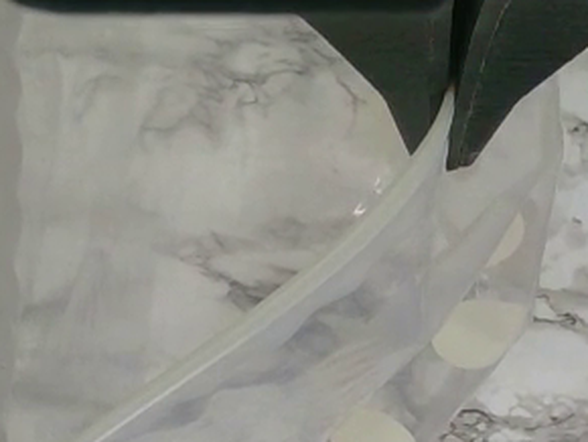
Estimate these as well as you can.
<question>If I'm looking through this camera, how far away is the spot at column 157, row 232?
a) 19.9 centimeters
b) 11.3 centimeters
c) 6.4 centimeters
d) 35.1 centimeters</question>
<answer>d</answer>
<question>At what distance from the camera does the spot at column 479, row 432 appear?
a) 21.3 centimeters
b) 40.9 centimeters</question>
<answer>b</answer>
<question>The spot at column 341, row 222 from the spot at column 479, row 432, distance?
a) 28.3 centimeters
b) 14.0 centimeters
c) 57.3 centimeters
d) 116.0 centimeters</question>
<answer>b</answer>
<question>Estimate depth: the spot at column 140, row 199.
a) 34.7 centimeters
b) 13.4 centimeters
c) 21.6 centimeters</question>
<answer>a</answer>
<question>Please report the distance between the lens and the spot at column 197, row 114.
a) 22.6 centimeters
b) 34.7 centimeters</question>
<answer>b</answer>
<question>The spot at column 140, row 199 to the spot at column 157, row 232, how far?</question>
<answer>1.5 centimeters</answer>
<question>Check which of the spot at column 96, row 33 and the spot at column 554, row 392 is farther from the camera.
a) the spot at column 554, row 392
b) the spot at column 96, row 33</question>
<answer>a</answer>
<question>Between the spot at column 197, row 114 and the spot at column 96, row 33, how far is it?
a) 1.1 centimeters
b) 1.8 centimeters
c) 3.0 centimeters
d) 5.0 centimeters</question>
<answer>d</answer>
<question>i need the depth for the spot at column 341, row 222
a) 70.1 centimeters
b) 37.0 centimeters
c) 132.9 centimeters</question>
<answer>b</answer>
